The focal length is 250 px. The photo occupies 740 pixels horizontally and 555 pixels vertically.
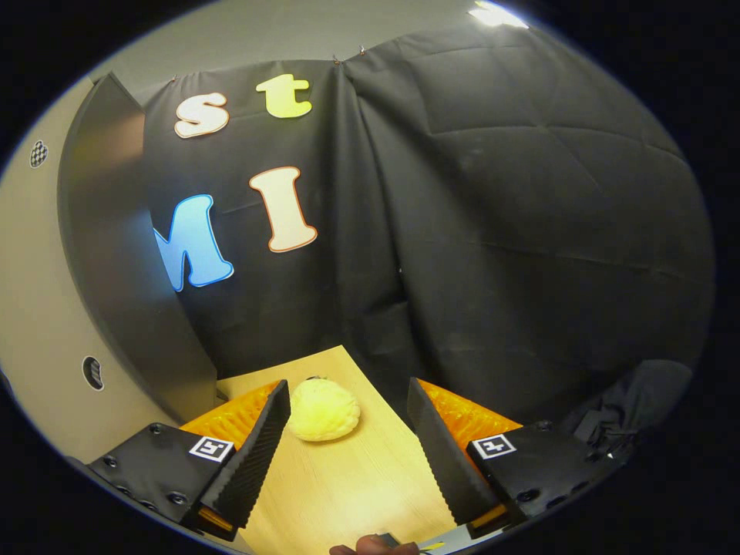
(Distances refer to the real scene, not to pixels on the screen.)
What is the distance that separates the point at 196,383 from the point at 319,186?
0.749 meters

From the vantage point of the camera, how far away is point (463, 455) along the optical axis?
0.063 metres

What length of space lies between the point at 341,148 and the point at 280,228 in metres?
0.388

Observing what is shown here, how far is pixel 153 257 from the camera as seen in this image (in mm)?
357

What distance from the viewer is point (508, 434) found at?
67mm

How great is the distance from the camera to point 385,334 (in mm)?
899

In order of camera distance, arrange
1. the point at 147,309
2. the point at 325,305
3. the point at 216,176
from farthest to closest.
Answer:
1. the point at 325,305
2. the point at 216,176
3. the point at 147,309

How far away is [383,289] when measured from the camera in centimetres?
84.9

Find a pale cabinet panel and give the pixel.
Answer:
[28,323]

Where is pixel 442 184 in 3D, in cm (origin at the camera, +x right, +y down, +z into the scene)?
(21.2, -29.8, 63.6)

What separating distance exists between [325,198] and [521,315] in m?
0.743

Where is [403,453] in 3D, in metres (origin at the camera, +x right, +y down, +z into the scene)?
(0.076, 0.382, 0.357)

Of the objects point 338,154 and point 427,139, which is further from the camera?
point 338,154

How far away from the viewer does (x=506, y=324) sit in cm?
62.9

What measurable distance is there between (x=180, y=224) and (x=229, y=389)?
0.596m

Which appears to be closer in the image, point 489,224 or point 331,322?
point 489,224

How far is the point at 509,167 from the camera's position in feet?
1.637

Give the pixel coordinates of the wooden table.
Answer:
(345, 486)

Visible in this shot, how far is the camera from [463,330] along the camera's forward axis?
71.5 centimetres

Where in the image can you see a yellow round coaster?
(322, 411)
